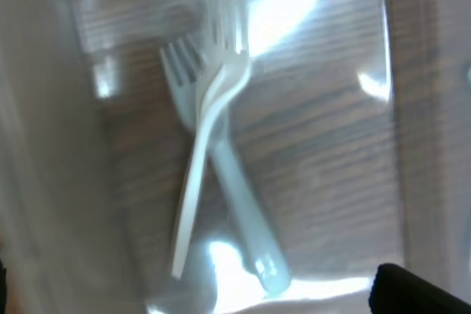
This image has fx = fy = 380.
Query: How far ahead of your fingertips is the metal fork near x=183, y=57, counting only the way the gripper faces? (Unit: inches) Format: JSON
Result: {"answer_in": 5.4}
